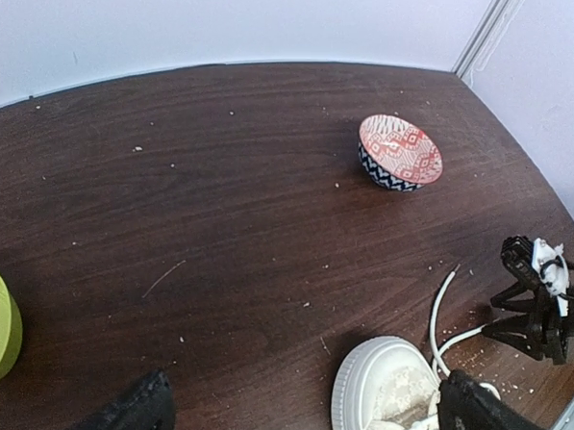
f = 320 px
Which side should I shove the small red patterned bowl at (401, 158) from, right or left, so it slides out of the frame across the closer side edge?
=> left
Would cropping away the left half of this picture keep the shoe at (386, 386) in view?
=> yes
